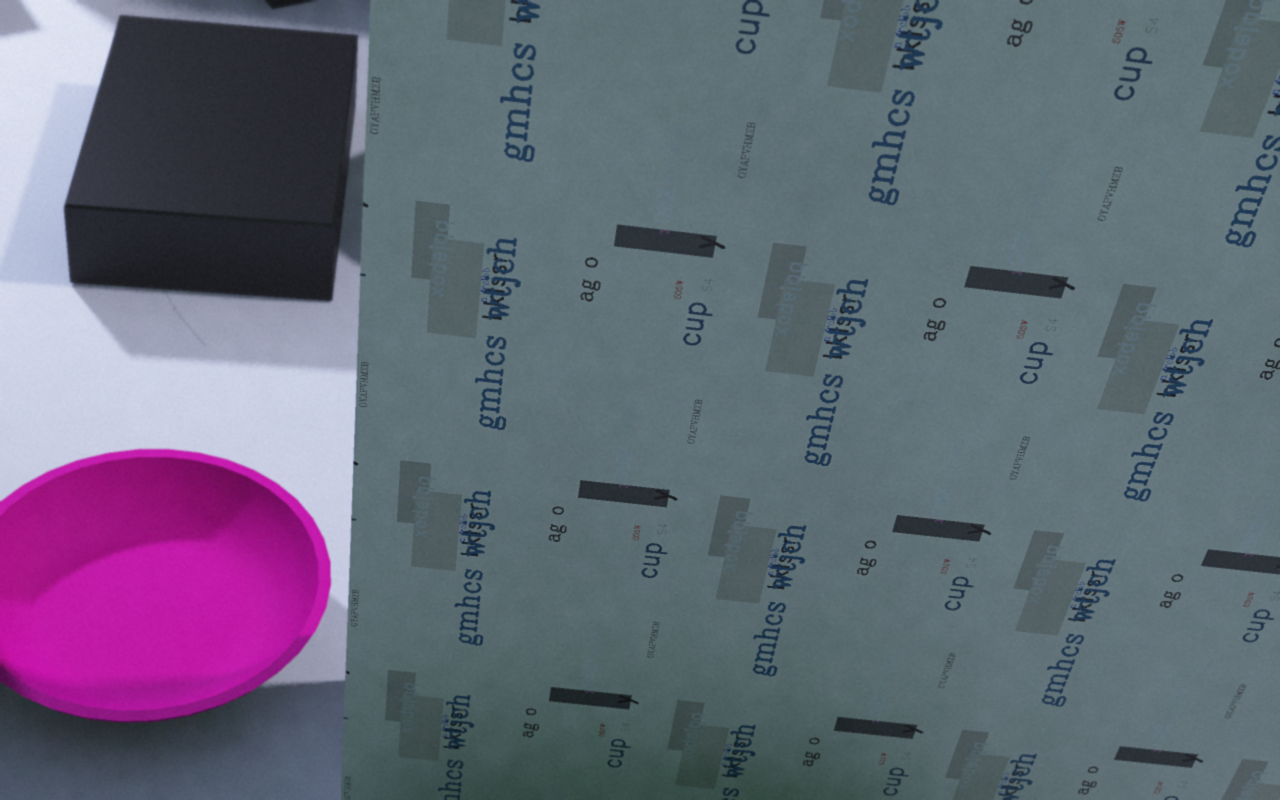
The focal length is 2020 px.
the box @ (x=215, y=160) depth (from camera): 58 centimeters.
distance from the point at (x=881, y=600) to the point at (x=592, y=161): 11 centimeters.
the bowl @ (x=154, y=584) z distance from camera: 49 centimeters.
